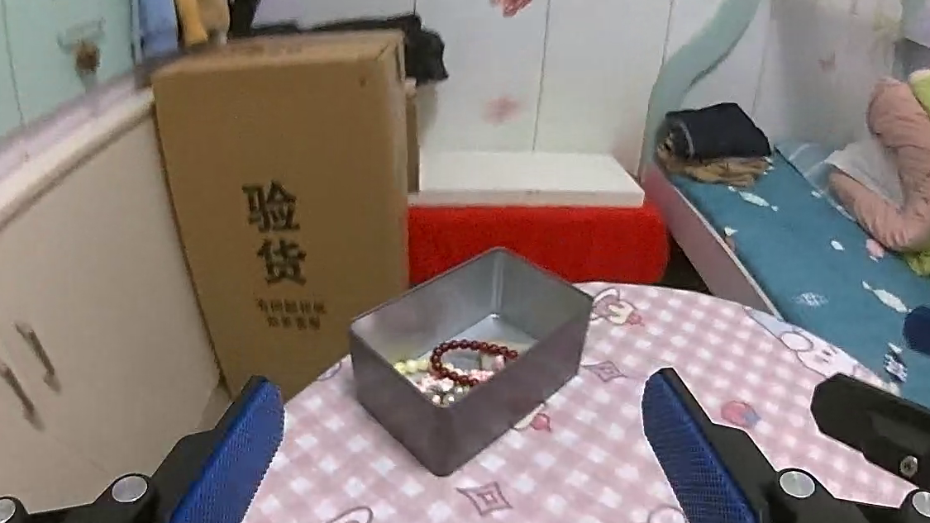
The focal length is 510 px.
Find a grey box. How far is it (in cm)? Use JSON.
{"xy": [496, 299], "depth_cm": 42.0}
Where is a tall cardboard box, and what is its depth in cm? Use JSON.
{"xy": [284, 135], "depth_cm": 82.8}
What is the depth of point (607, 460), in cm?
30.3
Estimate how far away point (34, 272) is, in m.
0.514
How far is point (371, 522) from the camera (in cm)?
26.3
